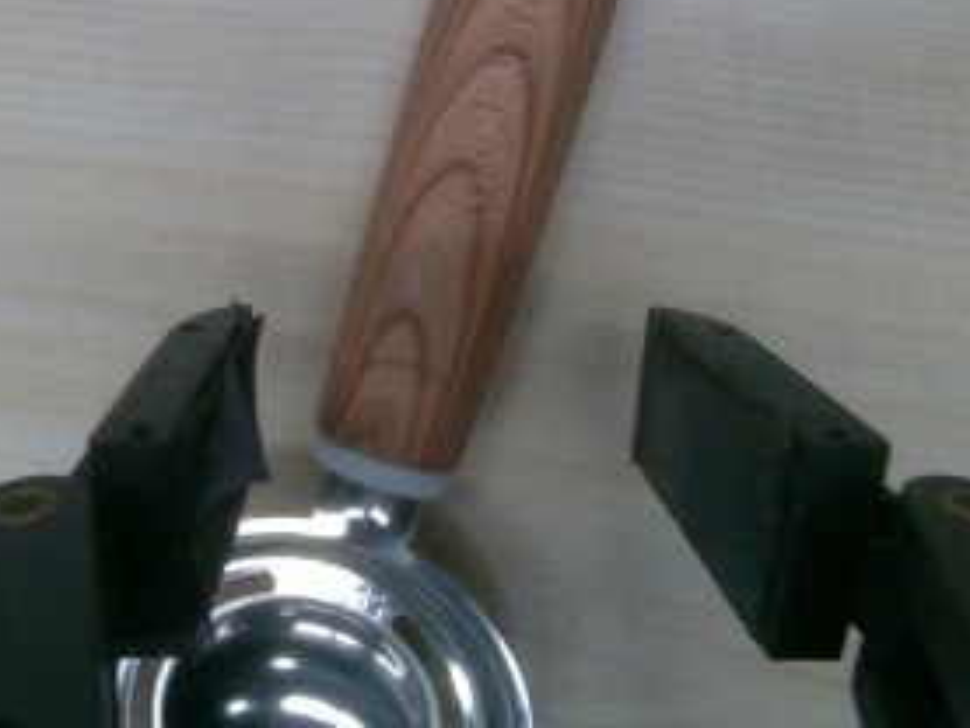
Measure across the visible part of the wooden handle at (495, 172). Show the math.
True size: about 2.4 cm
Edges: (393, 140), (553, 191)
Size in the image = sqrt((553 - 393)^2 + (191 - 140)^2) = 168 px
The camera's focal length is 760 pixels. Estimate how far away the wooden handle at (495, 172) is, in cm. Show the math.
Depth = focal length * true size / size in the image = 760 * 2.4 / 168 = 10.9 cm
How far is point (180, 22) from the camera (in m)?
0.118
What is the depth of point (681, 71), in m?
0.116
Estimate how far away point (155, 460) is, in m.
0.065
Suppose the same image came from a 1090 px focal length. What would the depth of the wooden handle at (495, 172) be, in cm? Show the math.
Depth = focal length * true size / size in the image = 1090 * 2.4 / 168 = 15.6 cm
